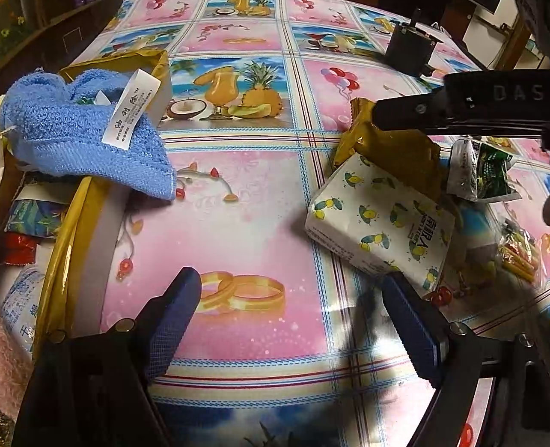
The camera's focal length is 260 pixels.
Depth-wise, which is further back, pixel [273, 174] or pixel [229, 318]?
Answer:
Pixel [273, 174]
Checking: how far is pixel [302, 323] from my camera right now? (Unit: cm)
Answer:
About 11.6 cm
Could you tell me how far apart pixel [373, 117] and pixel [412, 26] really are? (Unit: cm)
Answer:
About 23.6 cm
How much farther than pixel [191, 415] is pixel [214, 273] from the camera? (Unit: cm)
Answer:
About 3.6 cm
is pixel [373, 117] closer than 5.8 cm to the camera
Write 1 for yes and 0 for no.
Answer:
0
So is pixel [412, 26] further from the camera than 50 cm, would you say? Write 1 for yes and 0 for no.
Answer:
0
